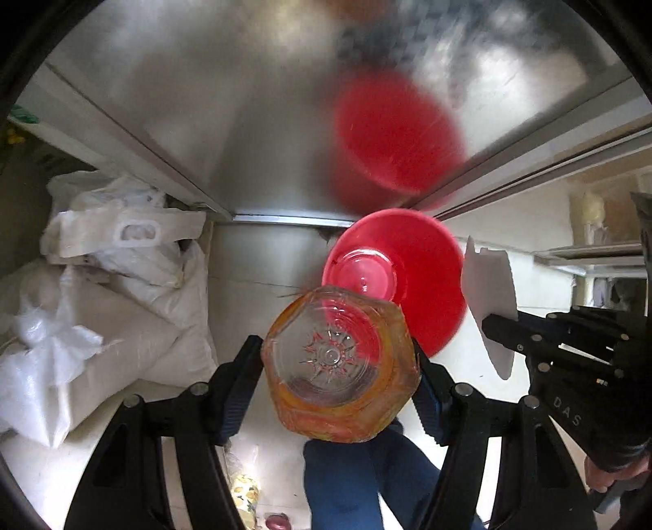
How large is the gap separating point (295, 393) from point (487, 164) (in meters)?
0.228

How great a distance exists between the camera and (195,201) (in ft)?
1.073

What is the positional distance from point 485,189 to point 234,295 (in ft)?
1.609

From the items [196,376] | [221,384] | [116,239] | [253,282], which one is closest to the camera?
[221,384]

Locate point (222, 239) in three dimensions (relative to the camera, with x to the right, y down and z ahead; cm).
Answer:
(-22.9, -7.0, 49.6)

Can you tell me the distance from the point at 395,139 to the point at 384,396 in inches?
7.21

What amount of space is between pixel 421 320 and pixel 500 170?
0.269 meters

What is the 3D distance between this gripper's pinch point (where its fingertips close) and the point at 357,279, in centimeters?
30.5

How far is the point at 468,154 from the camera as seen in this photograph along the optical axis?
0.174 metres

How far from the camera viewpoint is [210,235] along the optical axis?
46.9cm

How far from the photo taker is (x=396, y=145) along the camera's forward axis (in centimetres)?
18.6

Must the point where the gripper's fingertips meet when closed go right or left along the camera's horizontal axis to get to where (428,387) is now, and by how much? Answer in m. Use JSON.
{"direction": "right", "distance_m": 0.034}

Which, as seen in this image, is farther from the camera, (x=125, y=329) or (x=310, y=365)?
(x=125, y=329)

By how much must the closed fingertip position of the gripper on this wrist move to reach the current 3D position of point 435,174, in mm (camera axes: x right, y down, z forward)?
(112, -138, 101)

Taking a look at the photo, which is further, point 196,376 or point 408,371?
point 196,376

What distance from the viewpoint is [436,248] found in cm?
33.3

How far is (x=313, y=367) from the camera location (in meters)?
0.080

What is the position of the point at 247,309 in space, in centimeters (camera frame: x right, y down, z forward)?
(-17.5, 7.9, 50.9)

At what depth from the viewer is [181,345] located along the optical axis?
1.248ft

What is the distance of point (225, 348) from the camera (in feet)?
1.665

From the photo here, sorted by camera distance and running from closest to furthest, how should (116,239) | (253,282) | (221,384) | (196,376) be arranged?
(221,384) < (116,239) < (196,376) < (253,282)

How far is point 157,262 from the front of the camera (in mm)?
336

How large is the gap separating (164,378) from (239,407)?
15.58 inches

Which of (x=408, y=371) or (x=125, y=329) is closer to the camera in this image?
(x=408, y=371)

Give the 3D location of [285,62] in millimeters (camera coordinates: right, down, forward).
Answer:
(-24, -115, 98)

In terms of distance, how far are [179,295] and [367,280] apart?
346 mm

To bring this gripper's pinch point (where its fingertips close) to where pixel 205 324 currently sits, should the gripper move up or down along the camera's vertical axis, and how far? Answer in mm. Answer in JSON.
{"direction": "down", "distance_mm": 65}
